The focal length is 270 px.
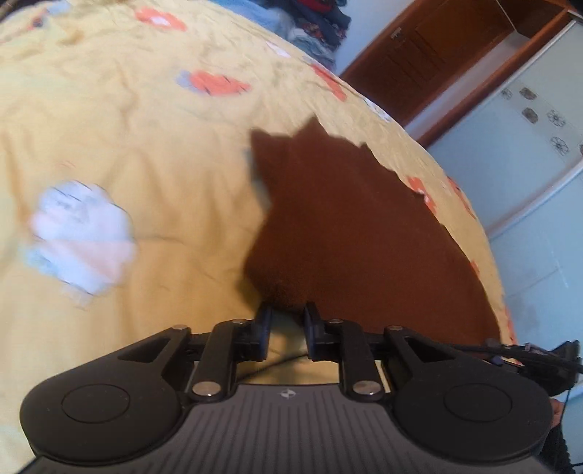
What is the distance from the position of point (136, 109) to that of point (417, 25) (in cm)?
254.3

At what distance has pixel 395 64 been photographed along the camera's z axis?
1.92 meters

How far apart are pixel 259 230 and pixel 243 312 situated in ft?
0.21

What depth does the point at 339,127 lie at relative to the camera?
396 mm

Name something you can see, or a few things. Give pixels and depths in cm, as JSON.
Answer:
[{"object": "bed", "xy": [120, 120], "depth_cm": 16.1}]

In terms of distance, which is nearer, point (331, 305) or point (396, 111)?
point (331, 305)

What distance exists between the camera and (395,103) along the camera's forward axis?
2.24 meters

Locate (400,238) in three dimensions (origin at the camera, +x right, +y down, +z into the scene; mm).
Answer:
(127, -6, 286)

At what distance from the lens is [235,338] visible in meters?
0.09

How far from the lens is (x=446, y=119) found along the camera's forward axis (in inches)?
50.82

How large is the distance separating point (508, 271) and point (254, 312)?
3.608 ft

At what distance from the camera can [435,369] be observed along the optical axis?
62 millimetres

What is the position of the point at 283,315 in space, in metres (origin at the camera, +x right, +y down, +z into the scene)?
(-0.003, 0.045, 0.166)

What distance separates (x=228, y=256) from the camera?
0.17m

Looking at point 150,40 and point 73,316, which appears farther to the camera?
point 150,40

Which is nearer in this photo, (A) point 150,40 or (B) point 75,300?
(B) point 75,300

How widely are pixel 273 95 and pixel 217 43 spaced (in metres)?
0.14

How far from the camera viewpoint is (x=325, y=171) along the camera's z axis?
0.889ft
